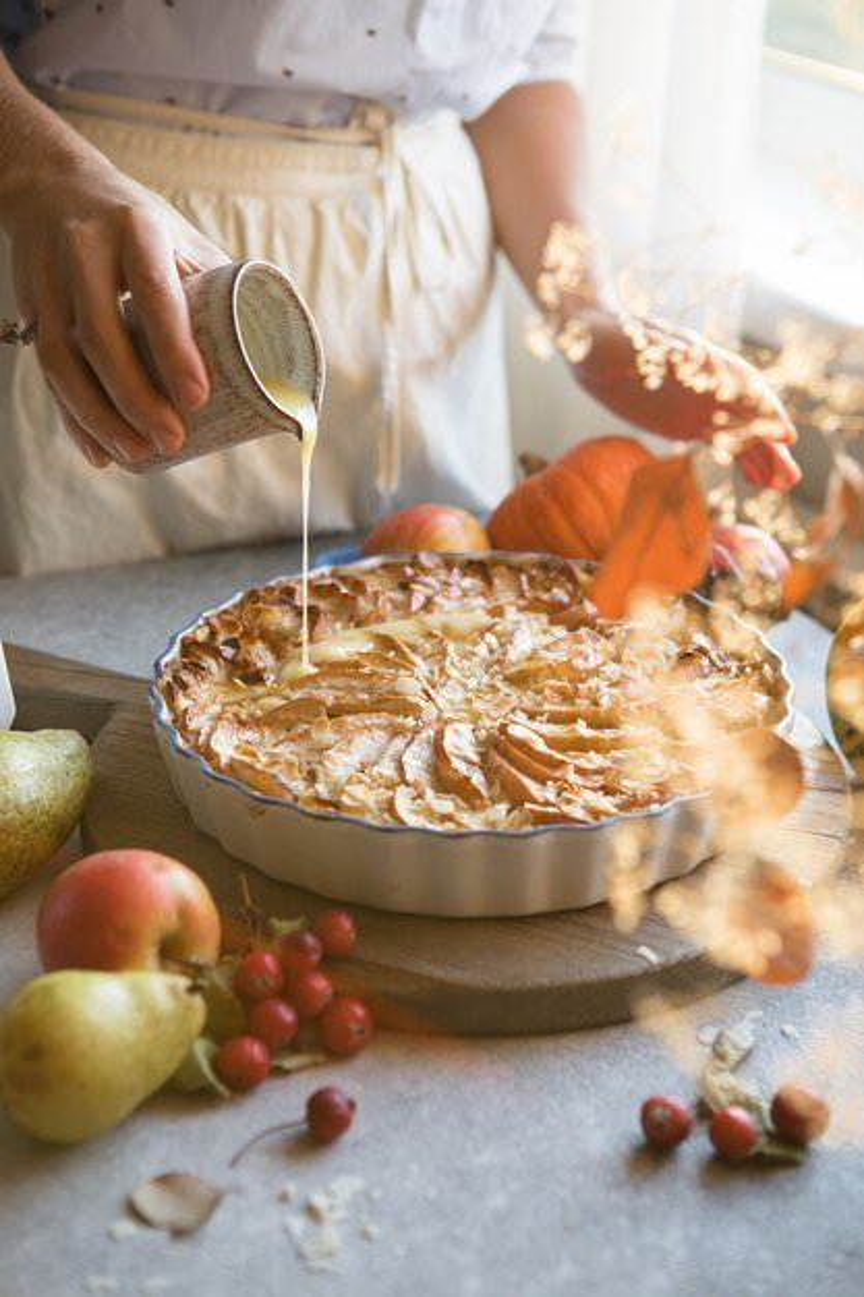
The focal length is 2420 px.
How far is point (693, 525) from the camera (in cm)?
78.6
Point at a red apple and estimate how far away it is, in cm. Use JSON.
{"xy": [127, 914], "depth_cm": 94.8}
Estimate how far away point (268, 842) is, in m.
1.038
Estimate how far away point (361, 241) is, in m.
1.385
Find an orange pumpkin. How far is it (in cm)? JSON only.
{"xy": [570, 500], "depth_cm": 132.1}
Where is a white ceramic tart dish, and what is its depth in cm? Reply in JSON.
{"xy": [456, 734], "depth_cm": 109.2}
